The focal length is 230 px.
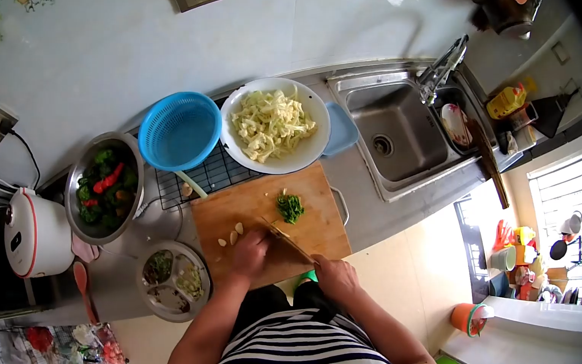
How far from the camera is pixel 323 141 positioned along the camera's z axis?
57.1 cm

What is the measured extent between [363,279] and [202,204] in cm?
115.3

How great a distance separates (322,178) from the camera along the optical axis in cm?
60.3

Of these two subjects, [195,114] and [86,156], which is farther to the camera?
[195,114]

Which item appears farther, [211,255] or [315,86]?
[315,86]

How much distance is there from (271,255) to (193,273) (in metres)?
0.21

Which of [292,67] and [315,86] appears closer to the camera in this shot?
[292,67]

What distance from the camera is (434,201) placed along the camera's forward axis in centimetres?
64.5

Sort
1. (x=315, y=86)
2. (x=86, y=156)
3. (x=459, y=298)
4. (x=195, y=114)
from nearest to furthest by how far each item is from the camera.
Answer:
(x=86, y=156)
(x=195, y=114)
(x=315, y=86)
(x=459, y=298)

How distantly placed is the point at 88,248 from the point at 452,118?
1.51m

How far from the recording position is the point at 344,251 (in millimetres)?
562

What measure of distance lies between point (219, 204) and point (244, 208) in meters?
0.07

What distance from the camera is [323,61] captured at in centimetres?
65.1

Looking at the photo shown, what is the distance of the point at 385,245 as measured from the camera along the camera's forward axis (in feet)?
4.48

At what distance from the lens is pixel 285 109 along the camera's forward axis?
1.758ft

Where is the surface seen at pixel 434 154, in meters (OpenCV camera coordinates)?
(0.605, -0.123, 0.843)

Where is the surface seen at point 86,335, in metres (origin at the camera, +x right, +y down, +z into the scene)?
(-1.081, 0.812, 0.668)

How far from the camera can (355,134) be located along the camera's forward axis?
2.200 ft

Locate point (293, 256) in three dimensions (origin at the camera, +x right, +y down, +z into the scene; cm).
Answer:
(0.8, 17.9, 54.5)

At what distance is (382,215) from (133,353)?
1906 mm

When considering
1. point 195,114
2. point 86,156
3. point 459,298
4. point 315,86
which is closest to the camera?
point 86,156

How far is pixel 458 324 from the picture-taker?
1.13 m

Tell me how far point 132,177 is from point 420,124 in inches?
40.65
